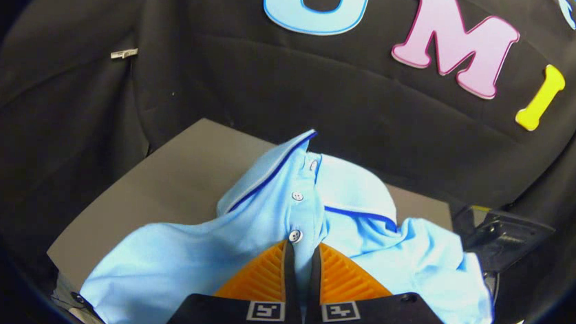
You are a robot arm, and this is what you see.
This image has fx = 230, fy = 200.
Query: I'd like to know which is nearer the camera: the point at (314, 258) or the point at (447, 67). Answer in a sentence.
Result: Pretty sure it's the point at (314, 258).
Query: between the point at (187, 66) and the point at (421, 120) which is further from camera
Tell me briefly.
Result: The point at (187, 66).
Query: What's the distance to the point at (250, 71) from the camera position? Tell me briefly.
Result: Looks like 674 millimetres.
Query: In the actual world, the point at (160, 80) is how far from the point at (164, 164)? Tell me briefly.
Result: Estimated: 710 millimetres.
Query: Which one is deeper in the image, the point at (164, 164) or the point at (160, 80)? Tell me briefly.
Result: the point at (160, 80)
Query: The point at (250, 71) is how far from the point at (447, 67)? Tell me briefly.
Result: Best guess: 618 millimetres.
